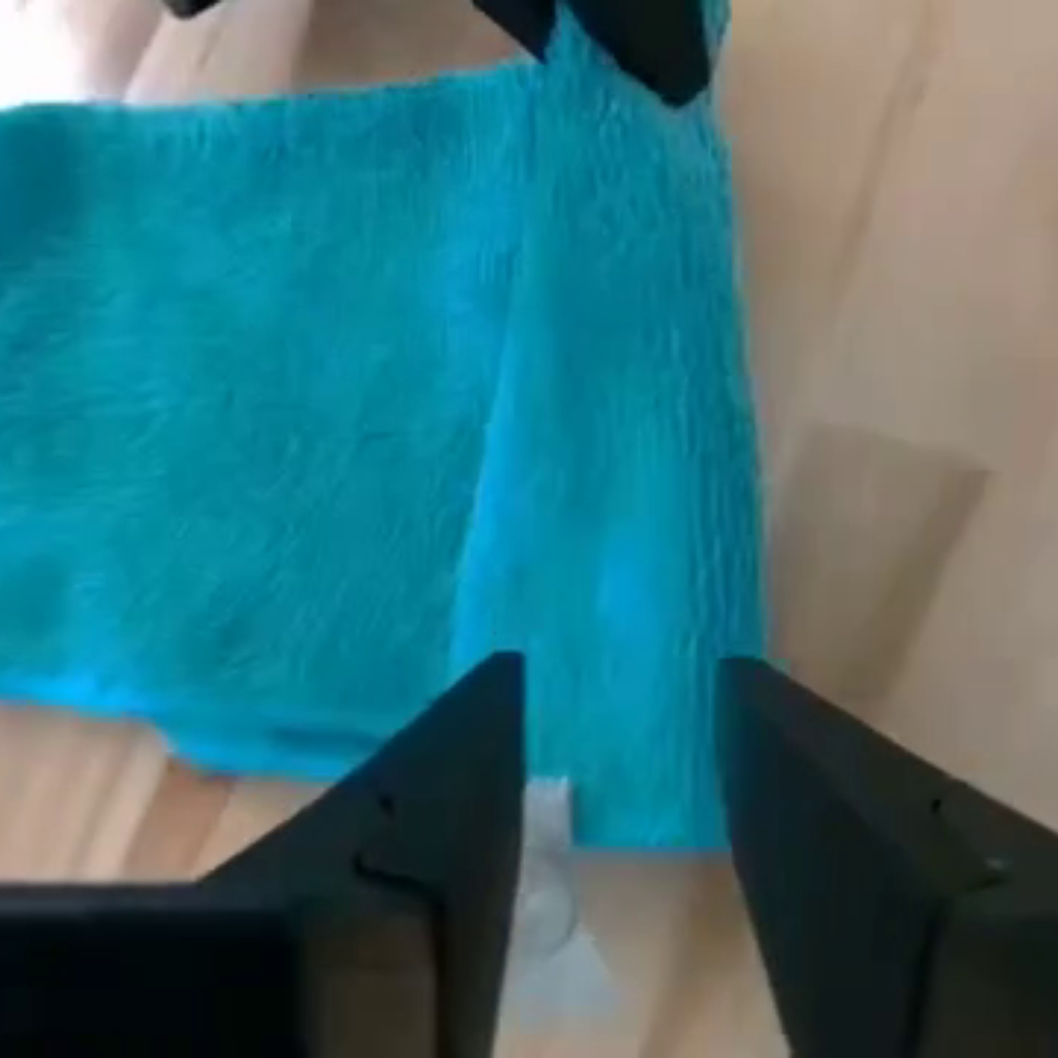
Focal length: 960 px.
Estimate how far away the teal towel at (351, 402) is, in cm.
18.2
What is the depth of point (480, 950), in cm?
7.3
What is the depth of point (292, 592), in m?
0.173
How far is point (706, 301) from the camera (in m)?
0.156
